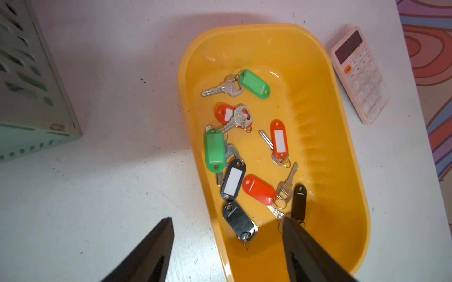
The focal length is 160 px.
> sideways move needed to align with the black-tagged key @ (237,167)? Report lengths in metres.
0.013 m to the right, roughly.
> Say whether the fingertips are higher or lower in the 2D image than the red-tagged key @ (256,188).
In the 2D image, the fingertips appear lower than the red-tagged key @ (256,188).
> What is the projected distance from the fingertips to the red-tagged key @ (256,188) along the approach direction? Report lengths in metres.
The red-tagged key @ (256,188) is 0.091 m ahead.
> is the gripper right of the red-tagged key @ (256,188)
no
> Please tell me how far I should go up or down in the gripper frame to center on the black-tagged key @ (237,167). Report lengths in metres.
Move the gripper 0.031 m down.
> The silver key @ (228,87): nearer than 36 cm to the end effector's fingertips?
yes
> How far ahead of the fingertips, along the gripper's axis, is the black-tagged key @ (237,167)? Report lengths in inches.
3.9 in.
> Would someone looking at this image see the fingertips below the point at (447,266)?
No.
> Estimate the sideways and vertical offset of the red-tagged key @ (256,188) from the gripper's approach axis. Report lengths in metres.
It's 0.038 m to the right and 0.057 m down.
